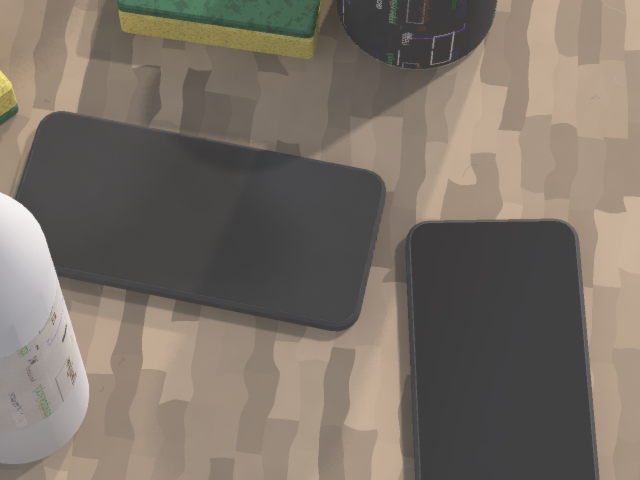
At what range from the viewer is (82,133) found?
33.00 inches

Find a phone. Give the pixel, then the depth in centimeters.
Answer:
(204, 219), 82.1 centimeters

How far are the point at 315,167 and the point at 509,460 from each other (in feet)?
0.52

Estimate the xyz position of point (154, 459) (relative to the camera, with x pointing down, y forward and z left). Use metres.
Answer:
(0.091, 0.783, 0.069)

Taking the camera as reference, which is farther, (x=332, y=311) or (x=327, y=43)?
(x=327, y=43)

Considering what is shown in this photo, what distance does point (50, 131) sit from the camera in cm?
83.9

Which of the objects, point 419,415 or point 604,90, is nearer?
point 419,415

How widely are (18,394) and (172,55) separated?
8.40 inches

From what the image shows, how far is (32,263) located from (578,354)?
0.25 m

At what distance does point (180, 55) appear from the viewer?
86.5 centimetres

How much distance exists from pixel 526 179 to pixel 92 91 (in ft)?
0.66

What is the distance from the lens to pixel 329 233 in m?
0.82

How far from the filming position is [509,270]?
811 millimetres

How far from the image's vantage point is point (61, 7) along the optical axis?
0.88m

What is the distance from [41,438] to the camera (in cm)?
76.3

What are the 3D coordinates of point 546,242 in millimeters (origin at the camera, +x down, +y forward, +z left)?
(1, 817, -98)

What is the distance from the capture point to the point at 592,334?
80.8 cm
